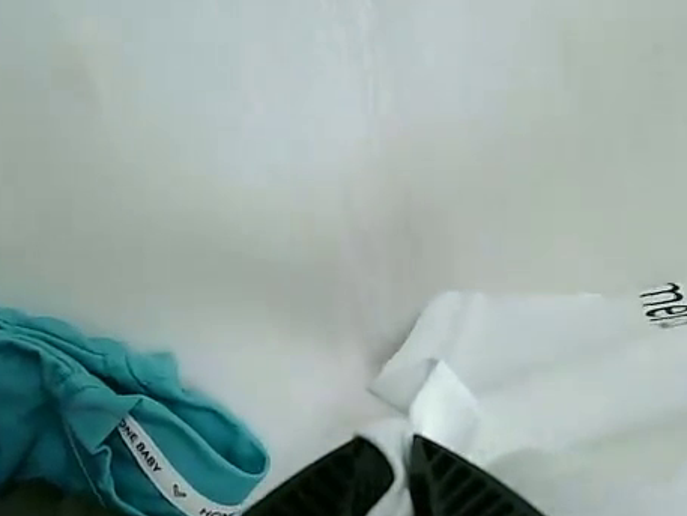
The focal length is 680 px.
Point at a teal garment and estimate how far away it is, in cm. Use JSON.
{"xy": [54, 403], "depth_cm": 24.3}
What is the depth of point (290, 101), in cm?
23.6
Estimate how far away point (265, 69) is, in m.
0.23
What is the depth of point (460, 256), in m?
0.24
